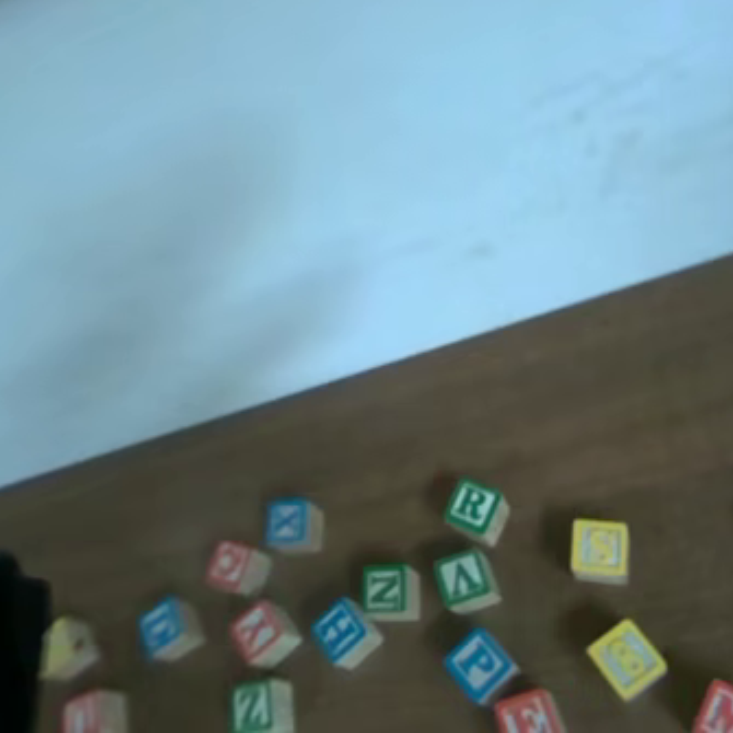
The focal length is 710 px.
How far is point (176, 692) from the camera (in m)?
0.501
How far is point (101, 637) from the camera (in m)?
0.544
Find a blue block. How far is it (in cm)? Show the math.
Position in the image: (482, 668)
Edges: (460, 683), (502, 648)
Apparent size = √((502 − 460)² + (683 − 648)²) = 55 px
Actual size ≈ 3.2 cm
Depth = focal length × actual size ÷ apparent size = 710 × 3.2 ÷ 55 = 41.3 cm
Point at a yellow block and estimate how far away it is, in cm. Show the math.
Position in the image: (598, 537)
Edges: (597, 581), (602, 522)
Apparent size = √((602 − 597)² + (581 − 522)²) = 59 px
Actual size ≈ 3.4 cm
Depth = focal length × actual size ÷ apparent size = 710 × 3.4 ÷ 59 = 40.9 cm
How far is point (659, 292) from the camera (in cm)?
51.9
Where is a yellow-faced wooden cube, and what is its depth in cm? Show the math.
Position in the image: (629, 659)
Edges: (604, 677), (648, 644)
Apparent size = √((648 − 604)² + (677 − 644)²) = 55 px
Actual size ≈ 3.0 cm
Depth = focal length × actual size ÷ apparent size = 710 × 3.0 ÷ 55 = 38.7 cm
